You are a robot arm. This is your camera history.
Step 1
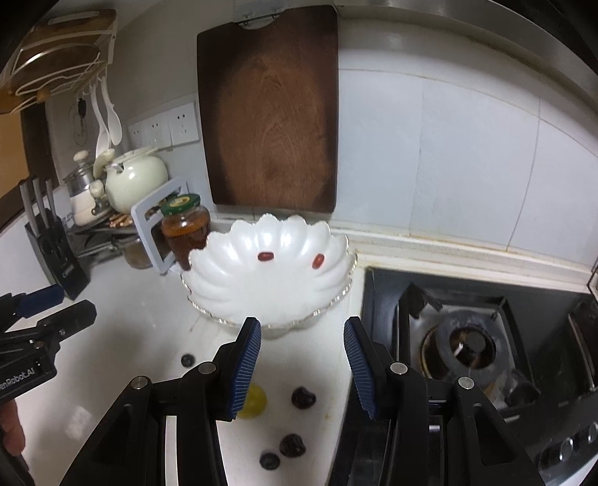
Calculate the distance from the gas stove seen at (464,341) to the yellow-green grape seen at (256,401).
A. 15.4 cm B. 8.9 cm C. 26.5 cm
C.
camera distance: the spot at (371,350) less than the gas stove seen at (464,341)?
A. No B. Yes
B.
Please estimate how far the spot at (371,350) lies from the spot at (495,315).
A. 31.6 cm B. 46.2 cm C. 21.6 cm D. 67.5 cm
A.
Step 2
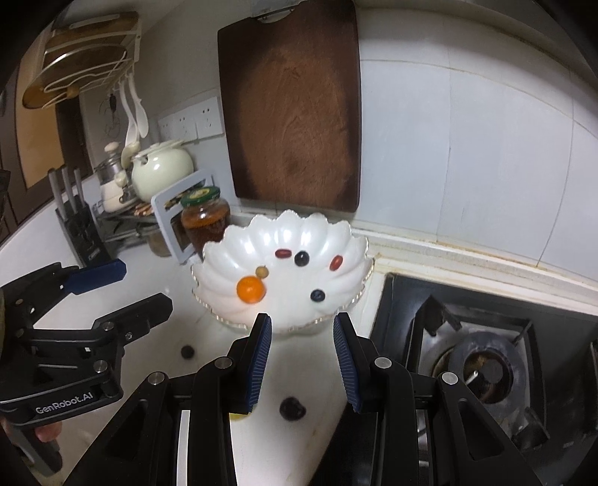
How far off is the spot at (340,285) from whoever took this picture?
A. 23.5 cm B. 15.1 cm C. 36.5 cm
C.
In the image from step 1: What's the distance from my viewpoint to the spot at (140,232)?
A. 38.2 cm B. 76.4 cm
A.
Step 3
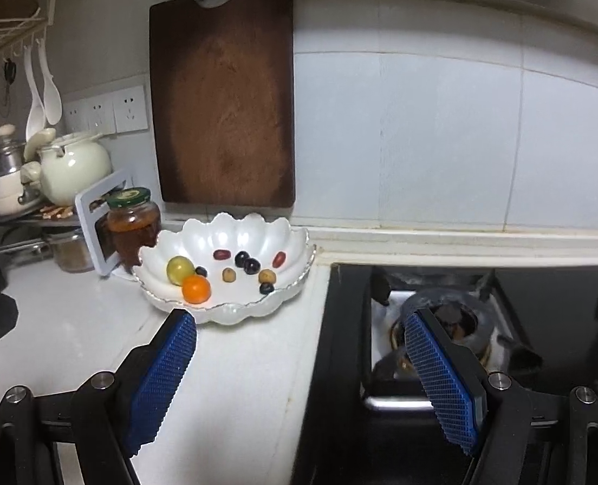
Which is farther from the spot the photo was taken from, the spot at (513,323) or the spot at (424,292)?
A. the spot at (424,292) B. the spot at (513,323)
A.
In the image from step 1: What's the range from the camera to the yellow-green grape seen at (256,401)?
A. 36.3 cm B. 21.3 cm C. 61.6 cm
B.
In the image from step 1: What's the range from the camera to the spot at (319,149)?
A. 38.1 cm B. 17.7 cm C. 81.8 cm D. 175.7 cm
A.
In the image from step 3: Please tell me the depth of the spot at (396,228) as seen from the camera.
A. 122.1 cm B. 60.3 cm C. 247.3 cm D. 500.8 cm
B.
